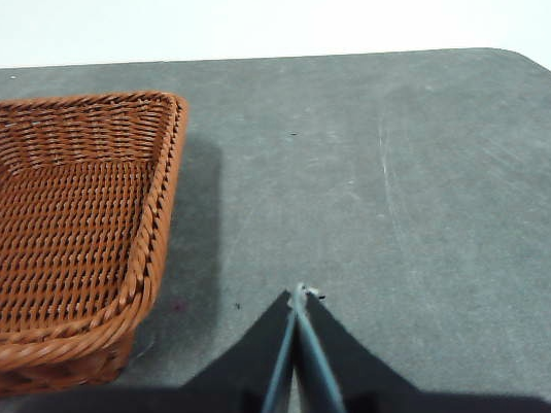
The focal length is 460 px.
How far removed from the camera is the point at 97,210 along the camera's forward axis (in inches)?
14.46

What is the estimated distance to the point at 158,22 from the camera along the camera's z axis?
2.232 feet

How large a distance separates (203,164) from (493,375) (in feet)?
1.001

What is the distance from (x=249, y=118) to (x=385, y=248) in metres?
0.261

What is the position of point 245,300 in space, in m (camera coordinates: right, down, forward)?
(-0.019, 0.060, 0.299)

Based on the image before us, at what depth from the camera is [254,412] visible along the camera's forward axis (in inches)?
2.68

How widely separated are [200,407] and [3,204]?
0.380 m

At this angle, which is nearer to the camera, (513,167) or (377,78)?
(513,167)

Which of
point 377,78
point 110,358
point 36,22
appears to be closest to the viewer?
point 110,358

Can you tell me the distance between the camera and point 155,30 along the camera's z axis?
2.254 feet

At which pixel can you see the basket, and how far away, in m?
[161,202], 0.267 m

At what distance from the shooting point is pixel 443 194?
389mm

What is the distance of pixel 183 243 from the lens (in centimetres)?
34.8

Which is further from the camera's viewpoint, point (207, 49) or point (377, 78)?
point (207, 49)

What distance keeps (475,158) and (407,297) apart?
207 millimetres

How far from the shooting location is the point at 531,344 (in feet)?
0.850

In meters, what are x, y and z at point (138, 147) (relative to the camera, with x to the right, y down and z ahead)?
(-0.123, -0.053, 0.427)

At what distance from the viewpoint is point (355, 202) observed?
1.262 ft
